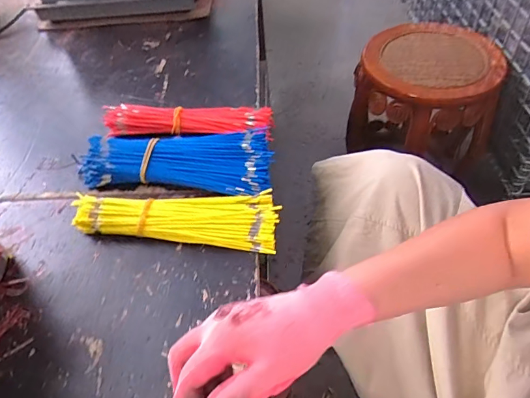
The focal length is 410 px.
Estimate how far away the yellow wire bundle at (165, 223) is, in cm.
49.2
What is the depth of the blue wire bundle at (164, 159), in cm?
54.2
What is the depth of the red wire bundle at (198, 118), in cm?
60.0
